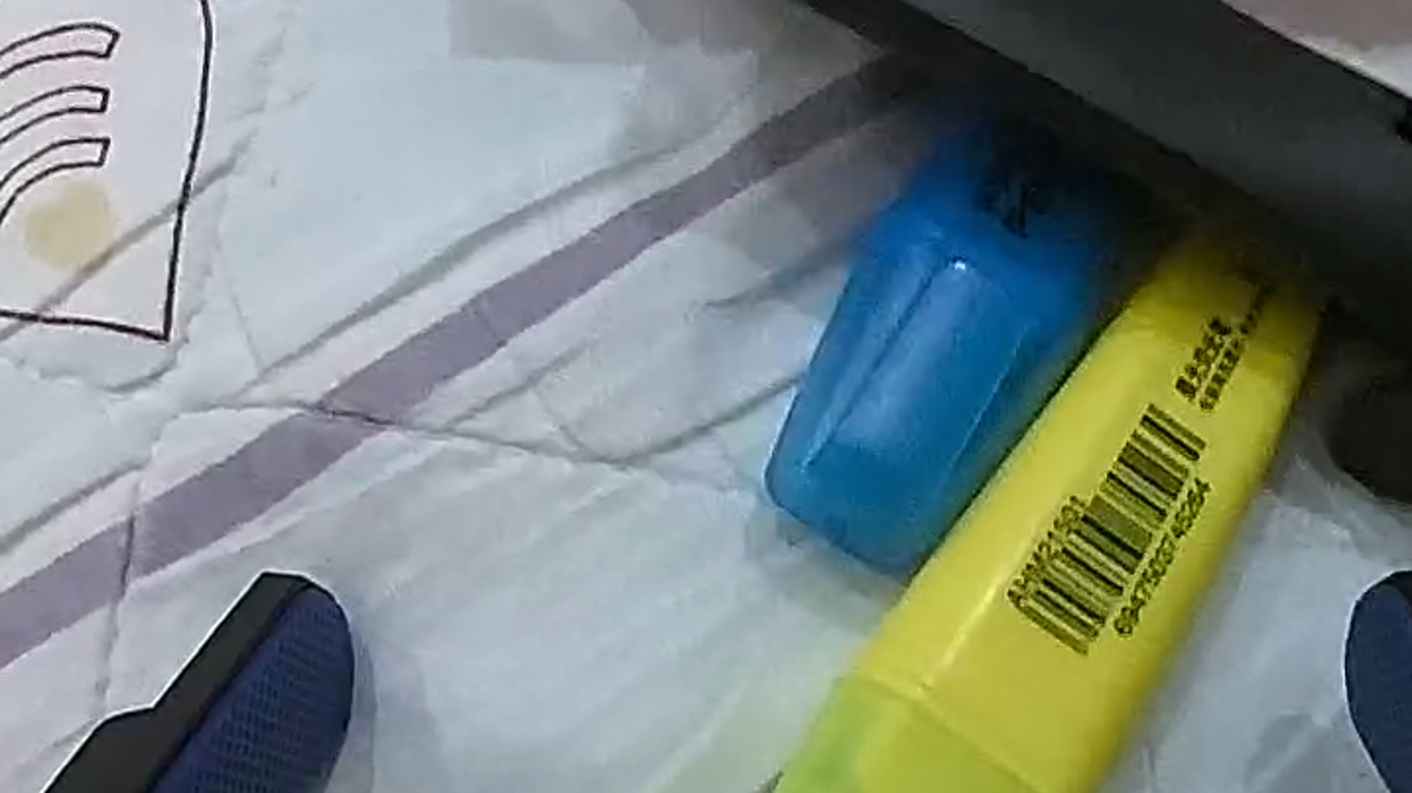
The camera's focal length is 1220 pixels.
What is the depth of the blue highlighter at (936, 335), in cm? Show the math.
Actual span ≈ 2.5 cm
Edges: (849, 277), (1042, 406)
Apparent span = sqrt((1042 - 849)^2 + (406 - 277)^2) = 232 px
Depth = focal length * actual span / apparent span = 1220 * 2.5 / 232 = 13.1 cm
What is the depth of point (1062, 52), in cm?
12.3
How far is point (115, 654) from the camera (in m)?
0.10
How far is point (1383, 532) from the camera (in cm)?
13.1
